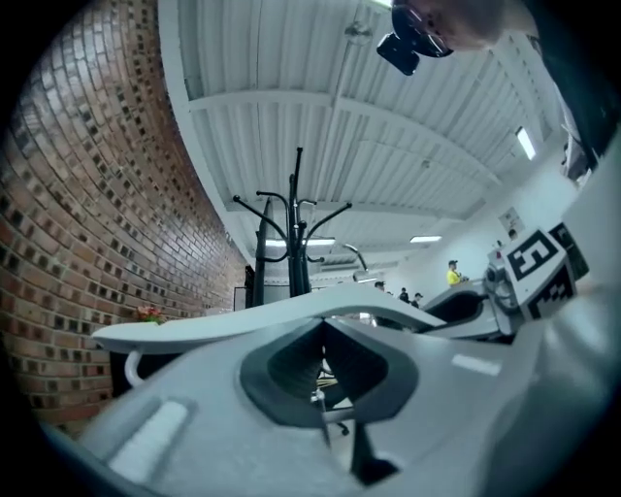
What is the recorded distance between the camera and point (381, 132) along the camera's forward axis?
1343mm

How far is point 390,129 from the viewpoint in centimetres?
130.5

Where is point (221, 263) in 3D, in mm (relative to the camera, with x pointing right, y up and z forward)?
(-1237, -224, 1717)

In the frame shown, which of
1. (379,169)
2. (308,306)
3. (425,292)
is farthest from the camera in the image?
(425,292)

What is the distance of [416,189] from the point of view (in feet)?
7.179

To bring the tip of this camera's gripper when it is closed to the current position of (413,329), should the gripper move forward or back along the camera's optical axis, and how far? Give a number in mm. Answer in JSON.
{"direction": "forward", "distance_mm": 40}

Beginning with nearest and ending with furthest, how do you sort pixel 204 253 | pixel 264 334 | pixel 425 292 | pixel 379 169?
pixel 264 334, pixel 204 253, pixel 379 169, pixel 425 292

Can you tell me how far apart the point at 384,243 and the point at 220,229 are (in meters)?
3.879

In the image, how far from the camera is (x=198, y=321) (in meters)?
0.075

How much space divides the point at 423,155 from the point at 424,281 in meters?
4.034

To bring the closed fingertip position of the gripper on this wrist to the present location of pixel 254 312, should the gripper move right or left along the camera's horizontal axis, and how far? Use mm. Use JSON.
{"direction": "left", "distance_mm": 53}

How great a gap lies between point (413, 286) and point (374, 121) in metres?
5.076

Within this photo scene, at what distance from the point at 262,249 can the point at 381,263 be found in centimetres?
523.4

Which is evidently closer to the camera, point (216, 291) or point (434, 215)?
point (216, 291)

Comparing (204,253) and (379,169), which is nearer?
(204,253)

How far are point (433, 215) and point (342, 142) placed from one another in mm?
2642

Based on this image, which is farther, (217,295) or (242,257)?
(242,257)

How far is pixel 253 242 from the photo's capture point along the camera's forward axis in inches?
119.34

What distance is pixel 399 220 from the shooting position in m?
3.016

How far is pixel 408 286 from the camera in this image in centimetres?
468.9

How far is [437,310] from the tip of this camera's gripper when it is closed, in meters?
0.177

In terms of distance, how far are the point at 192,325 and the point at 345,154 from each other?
6.473 feet

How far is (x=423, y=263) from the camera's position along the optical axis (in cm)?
422.7

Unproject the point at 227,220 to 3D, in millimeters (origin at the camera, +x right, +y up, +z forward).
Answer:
(-1295, 375, 1931)

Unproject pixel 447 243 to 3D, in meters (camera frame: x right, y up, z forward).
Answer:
(3.797, 0.095, 3.401)

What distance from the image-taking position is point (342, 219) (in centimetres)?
276.1

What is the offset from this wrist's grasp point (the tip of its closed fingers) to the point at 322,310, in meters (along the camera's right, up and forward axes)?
(-0.003, 0.002, 0.003)
